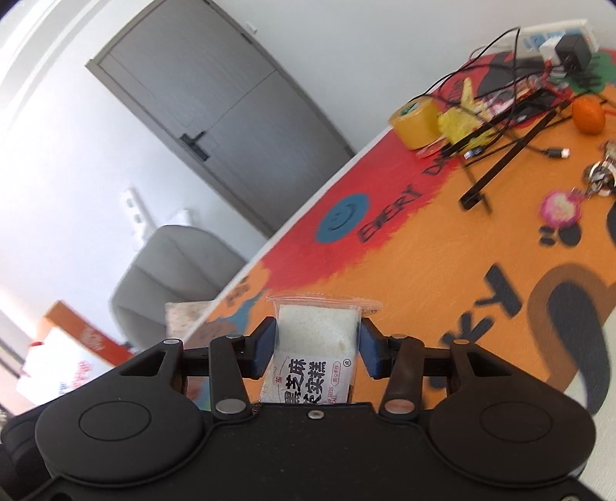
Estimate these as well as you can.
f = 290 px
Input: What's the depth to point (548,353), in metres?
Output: approximately 0.126 m
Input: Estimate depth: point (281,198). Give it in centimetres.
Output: approximately 192.3 cm
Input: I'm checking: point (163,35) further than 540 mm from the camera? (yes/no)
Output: yes
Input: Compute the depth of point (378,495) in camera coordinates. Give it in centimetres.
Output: approximately 3.3 cm
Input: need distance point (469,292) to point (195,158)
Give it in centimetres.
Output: approximately 180.0 cm
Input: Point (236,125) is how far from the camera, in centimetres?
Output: approximately 164.5 cm
